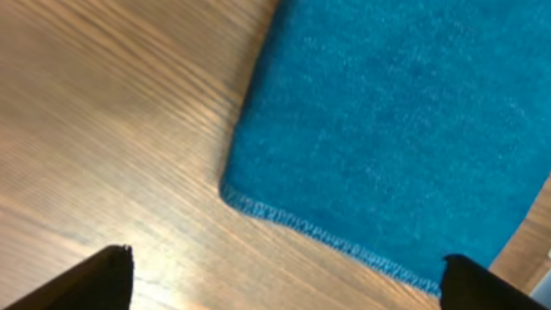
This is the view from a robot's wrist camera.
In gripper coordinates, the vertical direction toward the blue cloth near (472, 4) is up.
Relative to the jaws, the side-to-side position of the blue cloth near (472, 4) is 4.4 inches to the right.
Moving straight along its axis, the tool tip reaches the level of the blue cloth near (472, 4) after 7.0 inches.
